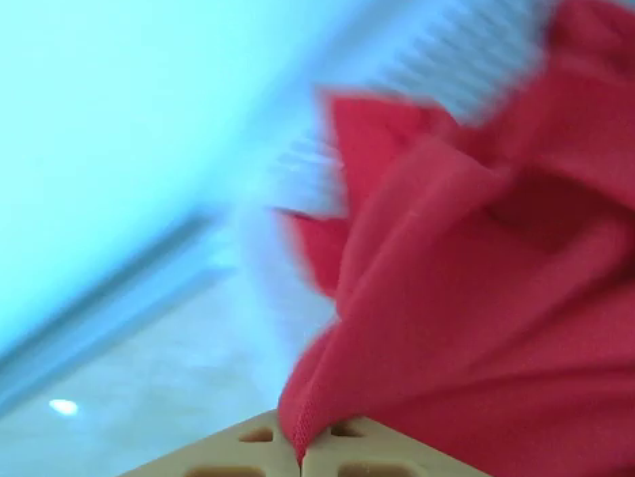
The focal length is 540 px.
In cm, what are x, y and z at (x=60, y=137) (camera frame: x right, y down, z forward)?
(-18.9, -7.4, 38.5)

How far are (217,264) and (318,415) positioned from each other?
0.386 meters

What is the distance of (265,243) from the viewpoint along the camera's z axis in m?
0.319

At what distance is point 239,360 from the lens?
42.4 centimetres

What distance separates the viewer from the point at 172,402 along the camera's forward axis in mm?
452

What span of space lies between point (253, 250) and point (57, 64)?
0.172m

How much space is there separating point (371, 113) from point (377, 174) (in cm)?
3.4

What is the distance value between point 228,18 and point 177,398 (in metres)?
0.304

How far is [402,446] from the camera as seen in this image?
76 mm

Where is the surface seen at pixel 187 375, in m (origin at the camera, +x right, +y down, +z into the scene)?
(-0.110, 0.116, 0.449)

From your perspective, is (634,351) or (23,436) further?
(23,436)

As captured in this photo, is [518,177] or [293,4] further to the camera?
[293,4]

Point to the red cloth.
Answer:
(508,324)

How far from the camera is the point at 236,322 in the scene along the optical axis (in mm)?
434

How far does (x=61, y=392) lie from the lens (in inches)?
20.92

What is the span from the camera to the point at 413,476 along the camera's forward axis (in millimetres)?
71

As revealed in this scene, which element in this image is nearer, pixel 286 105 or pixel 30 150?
pixel 30 150

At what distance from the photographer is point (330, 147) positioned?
1.030ft
